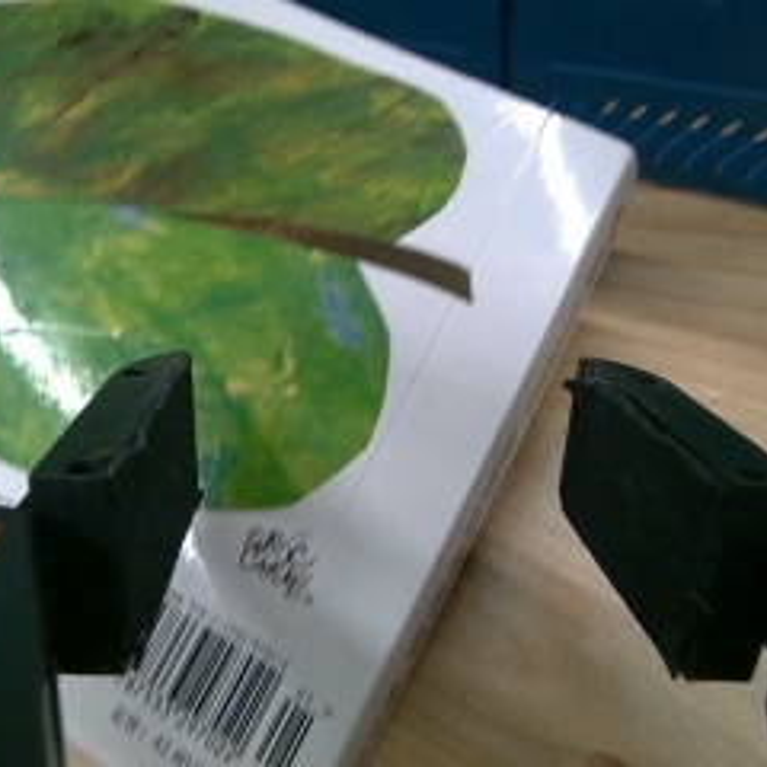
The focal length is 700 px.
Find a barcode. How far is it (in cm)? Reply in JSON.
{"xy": [206, 679], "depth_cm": 10.5}
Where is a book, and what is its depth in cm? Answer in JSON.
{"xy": [55, 190], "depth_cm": 11.2}
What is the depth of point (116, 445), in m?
0.07
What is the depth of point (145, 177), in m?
0.11
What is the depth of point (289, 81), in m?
0.11
